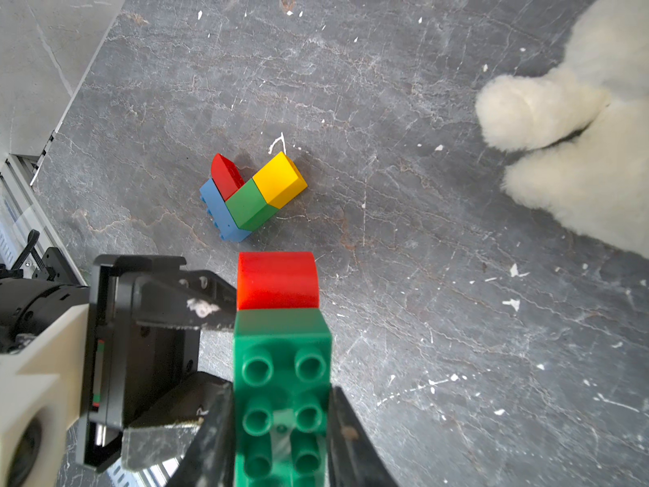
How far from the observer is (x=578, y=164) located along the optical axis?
0.644 ft

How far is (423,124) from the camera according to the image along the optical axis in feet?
0.856

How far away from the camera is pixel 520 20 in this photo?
249mm

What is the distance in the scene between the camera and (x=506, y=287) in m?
0.241

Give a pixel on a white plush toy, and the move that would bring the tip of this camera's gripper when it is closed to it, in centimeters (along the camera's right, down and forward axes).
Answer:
(606, 147), offset (17.5, -10.3, 9.1)

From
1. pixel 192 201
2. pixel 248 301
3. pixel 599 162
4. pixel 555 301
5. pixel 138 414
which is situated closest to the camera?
pixel 248 301

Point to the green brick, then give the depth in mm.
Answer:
(281, 350), 80 mm

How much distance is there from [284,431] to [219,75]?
14.08 inches

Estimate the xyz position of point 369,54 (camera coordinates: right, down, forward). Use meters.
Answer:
(0.041, -0.172, 0.275)

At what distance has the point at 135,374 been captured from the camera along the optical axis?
0.412ft

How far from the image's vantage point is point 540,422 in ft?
0.763

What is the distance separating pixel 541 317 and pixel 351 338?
14.7 cm

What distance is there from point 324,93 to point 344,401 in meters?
0.274

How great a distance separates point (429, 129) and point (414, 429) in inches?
9.70

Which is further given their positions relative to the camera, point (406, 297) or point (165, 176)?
point (165, 176)

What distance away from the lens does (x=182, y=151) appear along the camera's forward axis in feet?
1.067

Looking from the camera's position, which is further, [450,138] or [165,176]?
[165,176]

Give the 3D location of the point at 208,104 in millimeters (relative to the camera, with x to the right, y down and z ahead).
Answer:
(-144, -160, 318)

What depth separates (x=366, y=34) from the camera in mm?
277
